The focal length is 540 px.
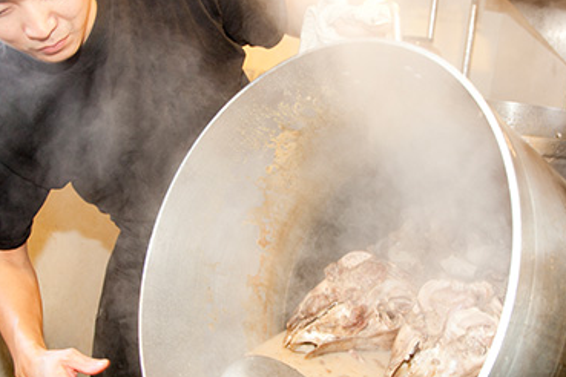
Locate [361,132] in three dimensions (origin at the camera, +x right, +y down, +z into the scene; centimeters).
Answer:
(19, -13, 128)

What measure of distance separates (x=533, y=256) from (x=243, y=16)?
1072mm

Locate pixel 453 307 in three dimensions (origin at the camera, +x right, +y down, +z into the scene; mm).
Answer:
(360, 251, 1133)

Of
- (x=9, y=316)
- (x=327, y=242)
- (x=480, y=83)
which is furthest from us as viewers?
(x=480, y=83)

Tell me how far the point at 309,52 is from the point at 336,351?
708mm

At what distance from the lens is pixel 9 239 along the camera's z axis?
1.30 meters

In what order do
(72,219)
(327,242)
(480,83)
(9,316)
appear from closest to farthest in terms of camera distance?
(9,316), (327,242), (72,219), (480,83)

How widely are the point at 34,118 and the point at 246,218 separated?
1.83 feet

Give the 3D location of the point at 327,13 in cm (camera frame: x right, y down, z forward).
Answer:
(11, -42, 129)

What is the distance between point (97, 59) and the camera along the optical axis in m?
1.34

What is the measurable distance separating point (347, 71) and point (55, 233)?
1592 mm

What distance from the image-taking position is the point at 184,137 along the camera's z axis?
1.47m

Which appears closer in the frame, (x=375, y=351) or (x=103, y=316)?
(x=375, y=351)

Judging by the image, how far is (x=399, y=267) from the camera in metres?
1.39

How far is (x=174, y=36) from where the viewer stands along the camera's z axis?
143cm

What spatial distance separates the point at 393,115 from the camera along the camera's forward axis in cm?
121

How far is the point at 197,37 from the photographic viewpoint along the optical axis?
1.45 metres

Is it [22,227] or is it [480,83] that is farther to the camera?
[480,83]

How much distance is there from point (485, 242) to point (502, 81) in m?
2.08

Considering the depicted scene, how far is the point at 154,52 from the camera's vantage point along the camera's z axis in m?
1.41

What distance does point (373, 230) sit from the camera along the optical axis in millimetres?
1467

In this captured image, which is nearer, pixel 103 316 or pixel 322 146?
pixel 322 146

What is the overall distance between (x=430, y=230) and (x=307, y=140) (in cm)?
42
